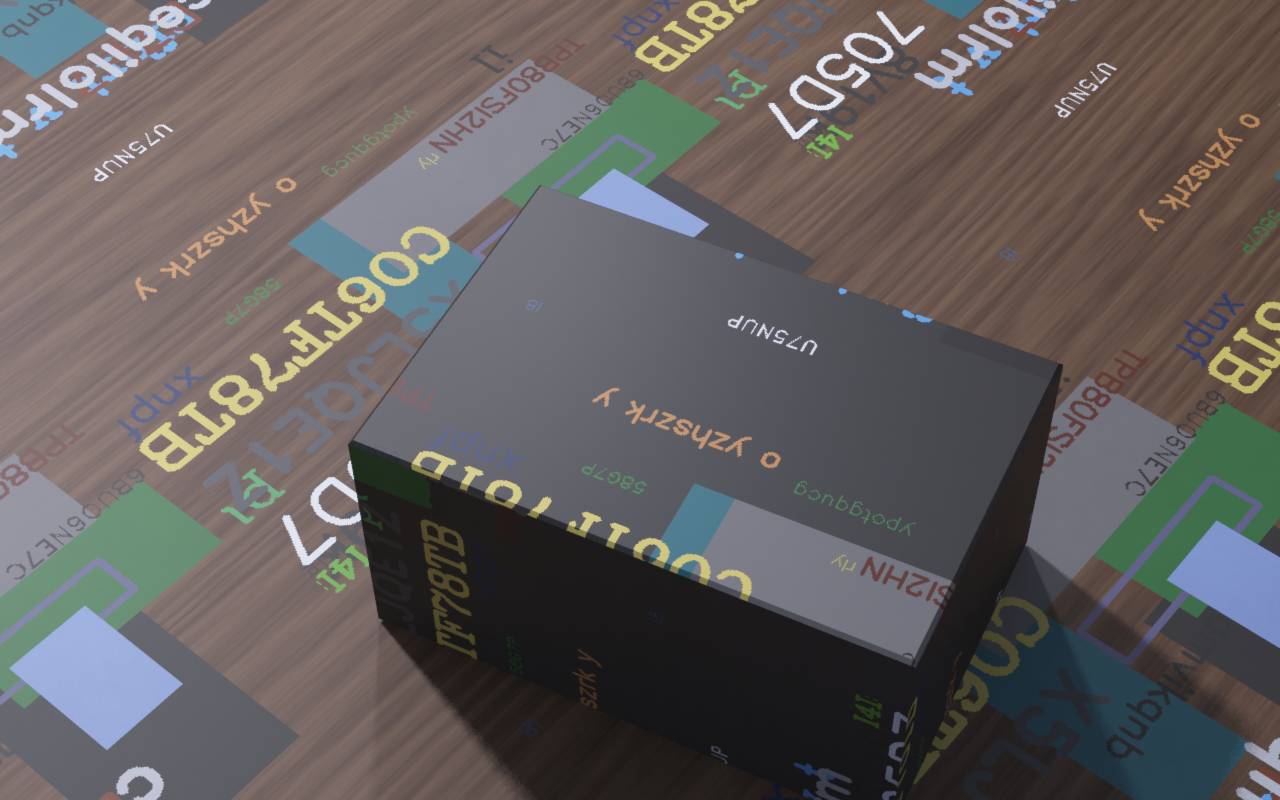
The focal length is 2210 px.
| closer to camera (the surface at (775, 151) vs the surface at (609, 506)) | the surface at (609, 506) |
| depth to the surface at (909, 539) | 15.9 inches |
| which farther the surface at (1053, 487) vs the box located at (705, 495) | the surface at (1053, 487) |
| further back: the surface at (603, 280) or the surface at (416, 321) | the surface at (416, 321) |
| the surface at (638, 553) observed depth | 15.9 inches |
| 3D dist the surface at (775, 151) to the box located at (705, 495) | 6.6 inches |
